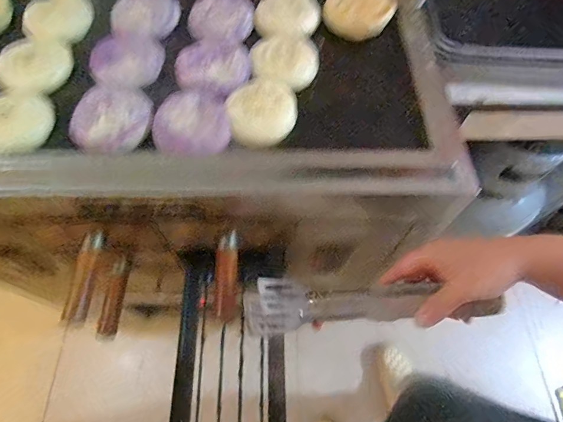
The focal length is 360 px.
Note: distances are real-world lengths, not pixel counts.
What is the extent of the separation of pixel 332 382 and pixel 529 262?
3.444 feet

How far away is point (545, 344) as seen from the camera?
50.90 inches

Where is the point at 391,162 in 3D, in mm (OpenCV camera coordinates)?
(138, -61, 452)

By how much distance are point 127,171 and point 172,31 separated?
260 millimetres

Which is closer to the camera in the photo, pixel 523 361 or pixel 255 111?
pixel 255 111

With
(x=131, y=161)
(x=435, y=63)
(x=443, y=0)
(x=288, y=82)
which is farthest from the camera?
(x=443, y=0)

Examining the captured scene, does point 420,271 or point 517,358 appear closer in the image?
point 420,271

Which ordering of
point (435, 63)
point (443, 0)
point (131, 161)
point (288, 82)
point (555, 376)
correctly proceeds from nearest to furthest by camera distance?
point (131, 161), point (288, 82), point (435, 63), point (443, 0), point (555, 376)

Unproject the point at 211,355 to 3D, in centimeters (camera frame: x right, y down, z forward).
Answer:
(-11.9, 24.2, 60.2)

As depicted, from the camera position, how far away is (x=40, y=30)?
1.838 ft

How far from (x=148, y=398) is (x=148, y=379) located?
0.08 meters

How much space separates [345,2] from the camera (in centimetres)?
57.9

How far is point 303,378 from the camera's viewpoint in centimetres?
124.7

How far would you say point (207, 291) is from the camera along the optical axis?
0.63m

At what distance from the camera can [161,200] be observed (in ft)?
1.47

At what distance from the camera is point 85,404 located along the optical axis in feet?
4.49

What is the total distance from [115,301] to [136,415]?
4.058ft

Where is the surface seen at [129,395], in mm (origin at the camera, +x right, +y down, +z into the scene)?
(-660, 802, 1548)

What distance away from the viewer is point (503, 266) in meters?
0.35

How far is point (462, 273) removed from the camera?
365mm

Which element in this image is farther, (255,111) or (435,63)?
(435,63)

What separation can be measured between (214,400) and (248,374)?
0.215 feet

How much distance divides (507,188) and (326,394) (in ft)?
2.81
